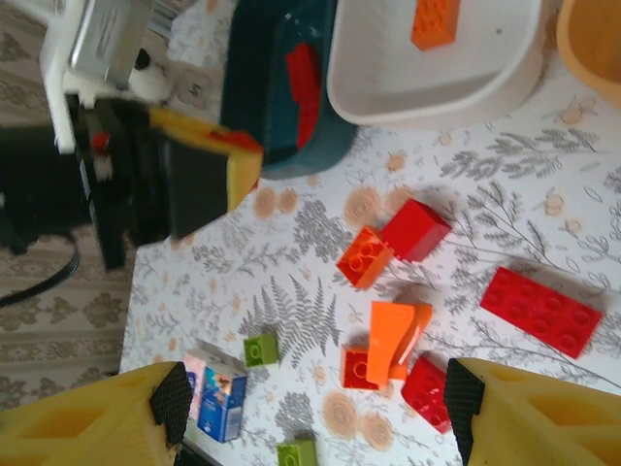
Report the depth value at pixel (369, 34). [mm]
Approximately 355 mm.

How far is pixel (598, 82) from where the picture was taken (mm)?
The depth is 194 mm.

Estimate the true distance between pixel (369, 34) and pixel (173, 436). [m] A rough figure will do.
approx 0.37 m

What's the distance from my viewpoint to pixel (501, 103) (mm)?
Roughly 257 mm.

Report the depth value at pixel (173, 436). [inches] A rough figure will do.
I'd estimate 3 in.

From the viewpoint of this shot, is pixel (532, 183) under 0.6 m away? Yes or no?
yes

